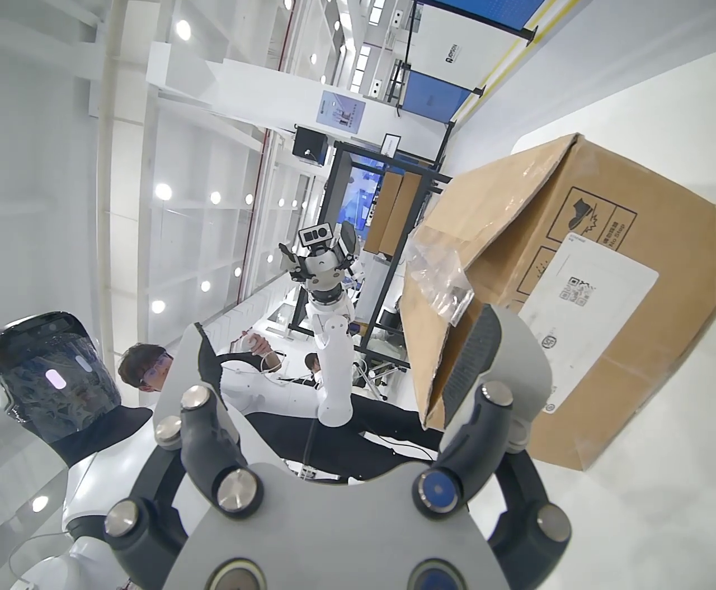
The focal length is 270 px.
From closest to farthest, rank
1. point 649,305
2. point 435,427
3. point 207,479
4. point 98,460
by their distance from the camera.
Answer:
point 207,479, point 649,305, point 435,427, point 98,460

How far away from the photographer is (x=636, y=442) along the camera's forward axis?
208 millimetres

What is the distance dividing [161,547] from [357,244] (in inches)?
15.85

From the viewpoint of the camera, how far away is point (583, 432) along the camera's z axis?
22.5cm

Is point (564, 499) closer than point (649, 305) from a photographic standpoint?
No

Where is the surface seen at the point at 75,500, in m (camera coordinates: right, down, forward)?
(-0.398, 0.286, 0.349)

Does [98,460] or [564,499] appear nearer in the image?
[564,499]

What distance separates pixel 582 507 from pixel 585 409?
0.105 meters

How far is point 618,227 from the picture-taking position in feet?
0.541

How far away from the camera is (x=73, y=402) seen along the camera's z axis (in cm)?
41.3

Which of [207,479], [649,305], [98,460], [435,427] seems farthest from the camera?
[98,460]

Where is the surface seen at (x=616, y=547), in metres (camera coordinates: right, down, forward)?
(0.210, 0.198, 0.194)

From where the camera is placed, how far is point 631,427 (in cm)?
21.6

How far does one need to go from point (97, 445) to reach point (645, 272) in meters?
0.701

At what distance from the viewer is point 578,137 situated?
0.496 feet

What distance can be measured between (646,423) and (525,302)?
6.06 inches

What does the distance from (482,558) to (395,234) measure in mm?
1016

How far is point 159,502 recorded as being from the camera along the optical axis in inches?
2.63

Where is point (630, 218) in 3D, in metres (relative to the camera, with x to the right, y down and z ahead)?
(0.177, -0.052, 0.162)

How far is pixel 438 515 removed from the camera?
54mm

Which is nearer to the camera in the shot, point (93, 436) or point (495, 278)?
point (495, 278)

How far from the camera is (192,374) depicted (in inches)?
3.57
